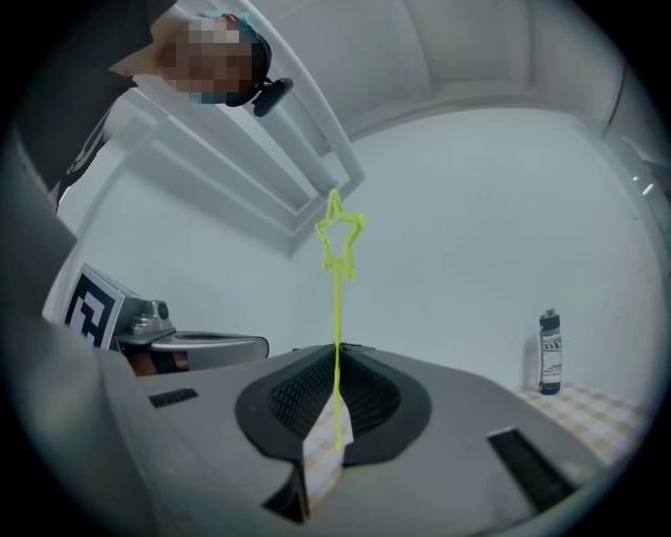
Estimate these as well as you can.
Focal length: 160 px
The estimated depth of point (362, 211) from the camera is 818mm.
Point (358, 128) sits 1365mm from the camera.
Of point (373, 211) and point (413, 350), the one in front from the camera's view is point (413, 350).
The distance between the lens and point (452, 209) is 584mm.
